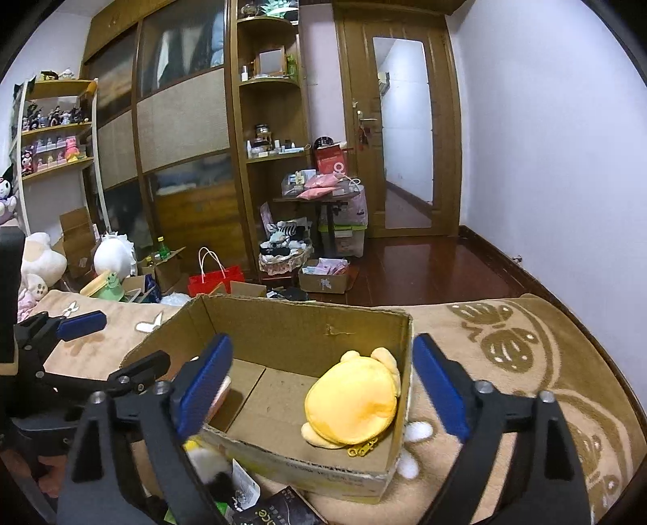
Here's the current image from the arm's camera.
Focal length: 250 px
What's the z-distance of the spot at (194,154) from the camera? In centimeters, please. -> 112.4 cm
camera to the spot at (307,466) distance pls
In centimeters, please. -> 9.9 cm
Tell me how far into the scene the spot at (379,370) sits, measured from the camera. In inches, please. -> 8.0 in
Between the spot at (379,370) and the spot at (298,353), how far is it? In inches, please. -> 4.0 in
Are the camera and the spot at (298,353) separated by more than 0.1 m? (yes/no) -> yes
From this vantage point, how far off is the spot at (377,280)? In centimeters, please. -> 140.2 cm
